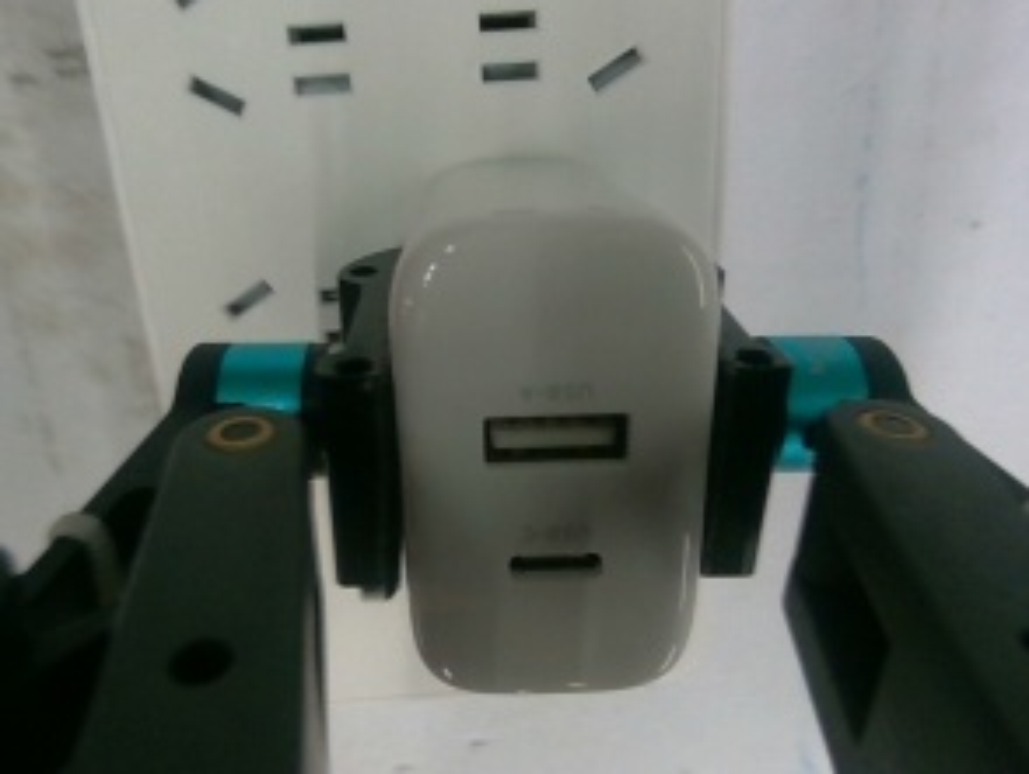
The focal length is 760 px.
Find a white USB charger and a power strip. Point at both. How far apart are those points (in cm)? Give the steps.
White USB charger: pixel (544, 443), depth ≈ 8.3 cm
Power strip: pixel (421, 92), depth ≈ 10.2 cm
Offset across the image ≈ 4.7 cm
Depth offset = 10.2 - 8.3 = 1.9 cm
Straight-line distance = sqrt(offset across the image^2 + depth offset^2) = sqrt(4.7^2 + 1.9^2) = 5.1 cm
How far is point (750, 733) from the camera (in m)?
0.181
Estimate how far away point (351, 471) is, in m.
0.085
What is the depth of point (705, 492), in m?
0.087
